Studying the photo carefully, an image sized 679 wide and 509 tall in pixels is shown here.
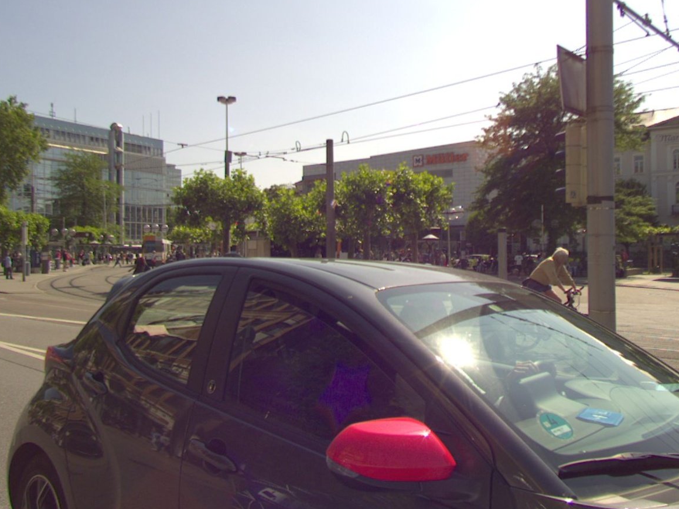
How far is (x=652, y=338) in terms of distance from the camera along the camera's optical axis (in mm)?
10882

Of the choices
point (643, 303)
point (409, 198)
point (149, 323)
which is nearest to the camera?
point (149, 323)

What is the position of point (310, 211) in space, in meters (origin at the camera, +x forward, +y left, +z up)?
(26.42, 1.32, 1.91)

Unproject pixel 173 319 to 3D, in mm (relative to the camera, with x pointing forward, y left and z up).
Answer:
(13948, 3919, -1493)

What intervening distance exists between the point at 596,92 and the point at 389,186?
14.7 m

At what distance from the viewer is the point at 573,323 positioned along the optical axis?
8.03 meters

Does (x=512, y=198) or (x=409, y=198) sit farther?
(x=512, y=198)

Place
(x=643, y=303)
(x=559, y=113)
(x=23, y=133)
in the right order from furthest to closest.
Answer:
1. (x=23, y=133)
2. (x=559, y=113)
3. (x=643, y=303)

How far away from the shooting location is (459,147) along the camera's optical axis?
253 feet

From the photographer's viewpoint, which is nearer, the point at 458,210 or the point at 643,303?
the point at 643,303

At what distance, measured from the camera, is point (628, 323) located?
13182mm

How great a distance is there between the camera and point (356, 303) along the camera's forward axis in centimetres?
1911

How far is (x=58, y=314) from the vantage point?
15481mm

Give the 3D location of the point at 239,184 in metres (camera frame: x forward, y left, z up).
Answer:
(27.58, 4.70, 3.21)

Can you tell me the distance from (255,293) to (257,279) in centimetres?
674

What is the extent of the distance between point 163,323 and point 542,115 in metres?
35.4

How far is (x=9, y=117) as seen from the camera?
181 feet

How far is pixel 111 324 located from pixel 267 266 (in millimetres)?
17295

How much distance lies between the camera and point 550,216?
4054 cm

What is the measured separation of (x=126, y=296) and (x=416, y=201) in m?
12.4

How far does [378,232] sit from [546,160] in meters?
24.1

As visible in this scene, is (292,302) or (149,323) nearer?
(149,323)

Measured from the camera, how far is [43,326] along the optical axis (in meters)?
12.6
